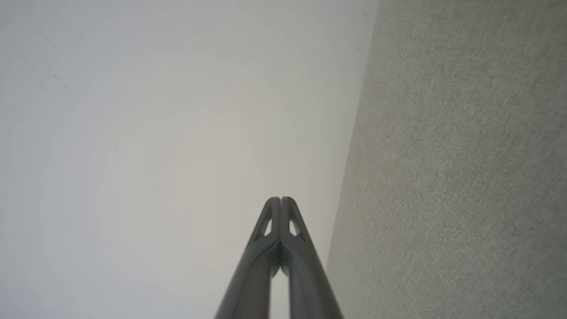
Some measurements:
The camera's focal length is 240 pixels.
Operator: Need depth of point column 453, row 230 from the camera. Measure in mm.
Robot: Somewhere near 170 mm.
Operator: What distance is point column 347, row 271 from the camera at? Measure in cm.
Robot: Depth: 38.8 cm.
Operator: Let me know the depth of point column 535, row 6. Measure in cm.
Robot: I'd say 11.4 cm.
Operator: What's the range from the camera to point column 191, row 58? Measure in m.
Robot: About 0.529 m.
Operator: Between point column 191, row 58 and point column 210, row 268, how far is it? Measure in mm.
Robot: 647 mm or so.
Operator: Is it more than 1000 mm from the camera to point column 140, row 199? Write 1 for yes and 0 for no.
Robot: 0
